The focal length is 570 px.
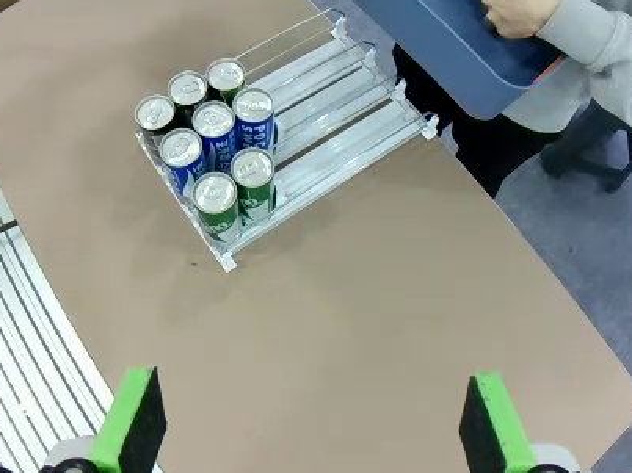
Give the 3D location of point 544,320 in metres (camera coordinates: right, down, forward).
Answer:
(0.328, 0.121, 0.758)

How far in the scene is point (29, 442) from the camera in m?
0.78

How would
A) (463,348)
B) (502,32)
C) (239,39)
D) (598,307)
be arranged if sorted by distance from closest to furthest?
(502,32) < (463,348) < (239,39) < (598,307)

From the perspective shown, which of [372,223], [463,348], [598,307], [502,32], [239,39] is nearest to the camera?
[502,32]

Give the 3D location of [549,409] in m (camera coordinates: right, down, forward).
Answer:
(0.327, 0.242, 0.718)

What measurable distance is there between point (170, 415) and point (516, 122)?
2.387ft

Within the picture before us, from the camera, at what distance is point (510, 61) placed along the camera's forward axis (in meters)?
0.68

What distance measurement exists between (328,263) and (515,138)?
1.502 feet

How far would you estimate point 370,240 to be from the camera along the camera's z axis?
781mm

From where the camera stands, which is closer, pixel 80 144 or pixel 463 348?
pixel 463 348

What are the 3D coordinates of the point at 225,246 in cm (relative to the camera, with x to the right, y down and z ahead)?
(-12.2, 1.4, 75.2)

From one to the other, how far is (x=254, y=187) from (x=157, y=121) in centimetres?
16.0

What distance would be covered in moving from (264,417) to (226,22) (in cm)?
62.7

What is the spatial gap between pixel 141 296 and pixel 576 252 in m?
1.53

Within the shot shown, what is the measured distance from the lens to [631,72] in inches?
22.11

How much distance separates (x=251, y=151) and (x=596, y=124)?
1334 millimetres

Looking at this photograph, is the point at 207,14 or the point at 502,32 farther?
the point at 207,14

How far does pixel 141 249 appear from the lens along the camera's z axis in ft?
2.48

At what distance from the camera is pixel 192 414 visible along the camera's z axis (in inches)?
27.23

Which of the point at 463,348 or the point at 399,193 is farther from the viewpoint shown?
the point at 399,193

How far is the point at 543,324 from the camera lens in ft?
2.48

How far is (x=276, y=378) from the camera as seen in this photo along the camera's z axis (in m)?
0.71

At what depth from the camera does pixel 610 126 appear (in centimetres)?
154.2
